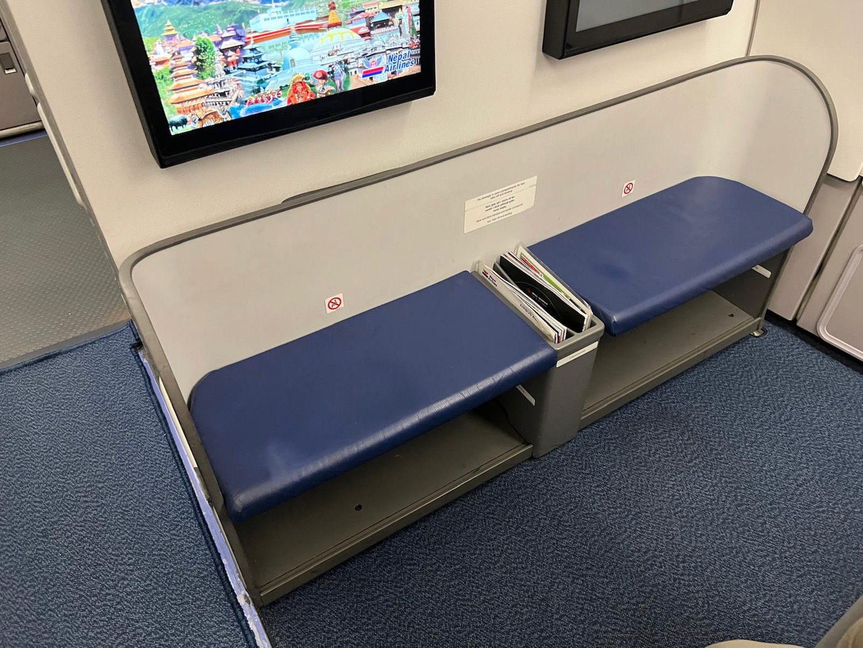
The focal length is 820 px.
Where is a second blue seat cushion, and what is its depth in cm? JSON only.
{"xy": [671, 249], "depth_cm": 225.1}
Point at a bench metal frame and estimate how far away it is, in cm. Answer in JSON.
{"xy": [445, 435], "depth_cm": 220.6}
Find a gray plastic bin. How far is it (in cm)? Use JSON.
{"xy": [553, 390], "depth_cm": 204.2}
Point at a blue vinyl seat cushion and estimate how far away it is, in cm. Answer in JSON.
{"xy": [359, 389], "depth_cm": 186.1}
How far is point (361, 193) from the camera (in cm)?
190.8
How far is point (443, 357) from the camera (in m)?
1.920
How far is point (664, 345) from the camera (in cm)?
245.8
